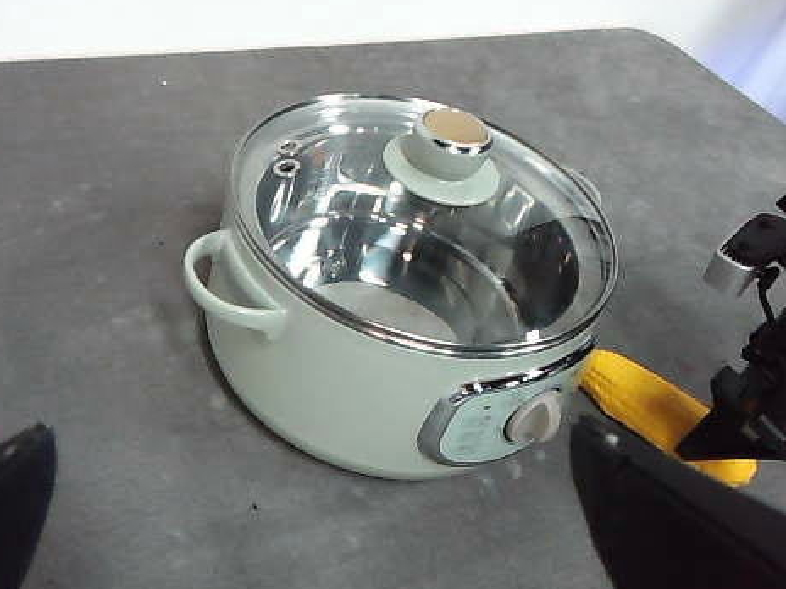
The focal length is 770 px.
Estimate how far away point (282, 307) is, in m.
0.405
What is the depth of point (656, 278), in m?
0.692
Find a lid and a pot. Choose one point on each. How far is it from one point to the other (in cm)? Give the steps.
Lid: at (415, 259), depth ≈ 57.6 cm
Pot: at (405, 293), depth ≈ 59.3 cm
Offset across the image ≈ 2.6 cm
Depth offset = 59.3 - 57.6 = 1.7 cm
Total distance = sqrt(offset across the image^2 + depth offset^2) = sqrt(2.6^2 + 1.7^2) = 3.1 cm
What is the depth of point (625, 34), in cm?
109.8
